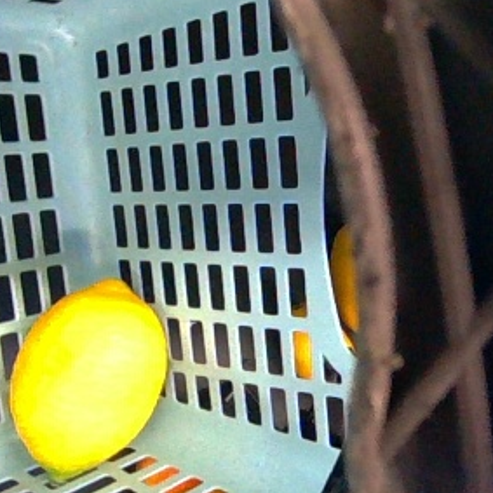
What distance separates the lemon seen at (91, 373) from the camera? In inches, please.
11.6 in.
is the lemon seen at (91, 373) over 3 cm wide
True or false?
True.
